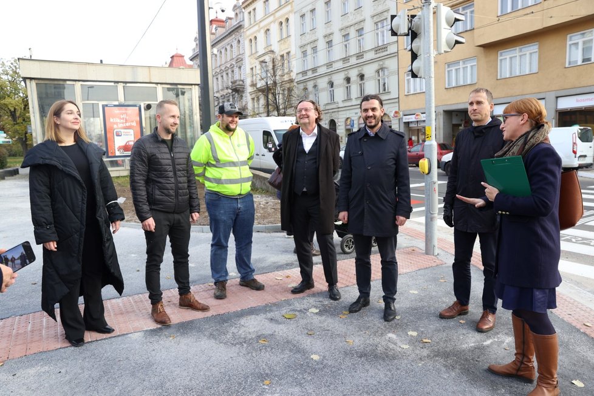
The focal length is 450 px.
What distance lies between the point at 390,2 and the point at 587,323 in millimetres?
32951

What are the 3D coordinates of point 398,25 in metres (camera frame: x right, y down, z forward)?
(1.42, -2.40, 6.29)

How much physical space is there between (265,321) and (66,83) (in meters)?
15.7

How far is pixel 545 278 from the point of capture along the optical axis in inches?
109

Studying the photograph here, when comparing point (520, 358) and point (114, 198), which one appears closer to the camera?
point (520, 358)

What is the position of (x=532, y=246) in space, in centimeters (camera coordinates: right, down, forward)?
(146, 30, 279)

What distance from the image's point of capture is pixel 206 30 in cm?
908

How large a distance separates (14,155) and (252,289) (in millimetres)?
55460

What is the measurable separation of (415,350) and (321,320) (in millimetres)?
940

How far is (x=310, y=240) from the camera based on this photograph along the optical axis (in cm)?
516

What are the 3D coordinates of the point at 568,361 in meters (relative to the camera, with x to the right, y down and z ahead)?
(2.03, 1.22, 3.37)

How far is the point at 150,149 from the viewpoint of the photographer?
164 inches

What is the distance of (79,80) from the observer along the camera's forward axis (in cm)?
1653

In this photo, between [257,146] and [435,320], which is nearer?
[435,320]

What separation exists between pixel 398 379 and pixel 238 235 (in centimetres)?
247

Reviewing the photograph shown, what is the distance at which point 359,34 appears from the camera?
3672 cm

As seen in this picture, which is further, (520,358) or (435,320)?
(435,320)

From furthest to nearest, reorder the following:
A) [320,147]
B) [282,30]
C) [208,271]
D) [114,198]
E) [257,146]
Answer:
[282,30] > [257,146] > [208,271] > [320,147] > [114,198]

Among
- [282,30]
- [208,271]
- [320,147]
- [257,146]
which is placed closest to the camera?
[320,147]

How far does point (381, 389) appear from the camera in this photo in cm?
300

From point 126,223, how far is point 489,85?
80.0ft

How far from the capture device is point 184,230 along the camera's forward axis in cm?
443

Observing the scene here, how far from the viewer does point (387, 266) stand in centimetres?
433
